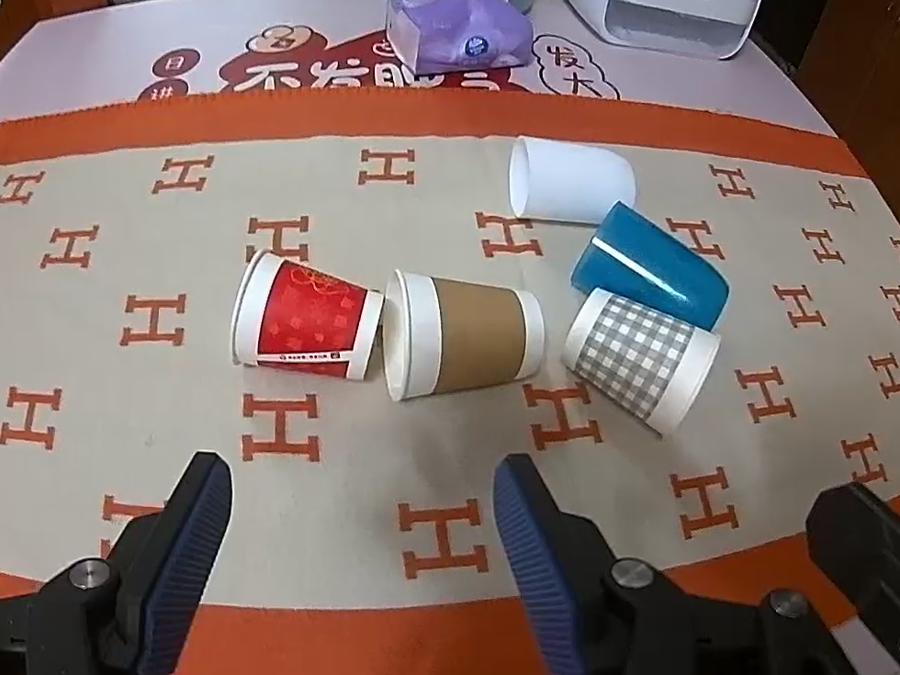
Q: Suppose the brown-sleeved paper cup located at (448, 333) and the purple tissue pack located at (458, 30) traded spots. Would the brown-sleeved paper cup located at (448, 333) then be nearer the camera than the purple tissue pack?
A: no
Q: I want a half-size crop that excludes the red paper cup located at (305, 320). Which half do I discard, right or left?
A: left
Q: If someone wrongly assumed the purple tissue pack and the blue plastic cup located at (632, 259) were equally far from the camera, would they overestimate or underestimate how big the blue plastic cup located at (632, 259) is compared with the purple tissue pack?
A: overestimate
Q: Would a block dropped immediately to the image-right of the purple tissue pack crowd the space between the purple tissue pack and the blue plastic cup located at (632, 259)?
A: yes
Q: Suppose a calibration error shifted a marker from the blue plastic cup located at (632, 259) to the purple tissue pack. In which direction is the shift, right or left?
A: left
